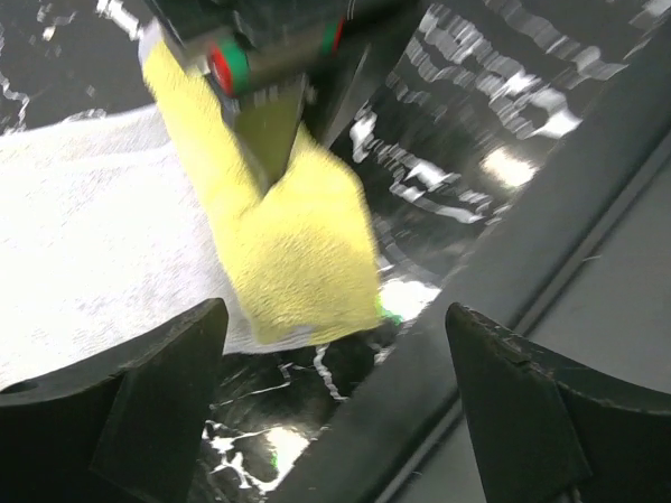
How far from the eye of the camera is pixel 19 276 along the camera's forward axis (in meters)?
0.222

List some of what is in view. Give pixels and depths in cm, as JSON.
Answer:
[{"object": "table", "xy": [565, 269], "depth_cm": 19.5}]

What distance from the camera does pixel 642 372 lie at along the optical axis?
180mm

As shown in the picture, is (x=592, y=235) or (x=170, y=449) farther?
(x=592, y=235)

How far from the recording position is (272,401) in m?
0.197

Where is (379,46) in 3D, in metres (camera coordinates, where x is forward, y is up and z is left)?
(0.115, 0.054, -0.011)

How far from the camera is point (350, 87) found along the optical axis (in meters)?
0.125

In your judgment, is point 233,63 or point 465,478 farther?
point 465,478

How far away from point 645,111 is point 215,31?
212 millimetres

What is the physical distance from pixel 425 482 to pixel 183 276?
145mm

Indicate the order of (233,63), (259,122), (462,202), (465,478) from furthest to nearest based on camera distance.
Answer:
(462,202) > (465,478) > (259,122) > (233,63)

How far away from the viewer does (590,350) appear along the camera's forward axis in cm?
18.5

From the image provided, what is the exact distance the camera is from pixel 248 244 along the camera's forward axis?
0.162 meters

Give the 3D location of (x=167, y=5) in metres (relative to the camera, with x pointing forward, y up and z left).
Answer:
(0.079, 0.044, 0.030)

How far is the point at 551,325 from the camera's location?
0.624 feet

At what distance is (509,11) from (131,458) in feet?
0.812

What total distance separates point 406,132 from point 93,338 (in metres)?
0.182

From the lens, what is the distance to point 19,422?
0.177 ft
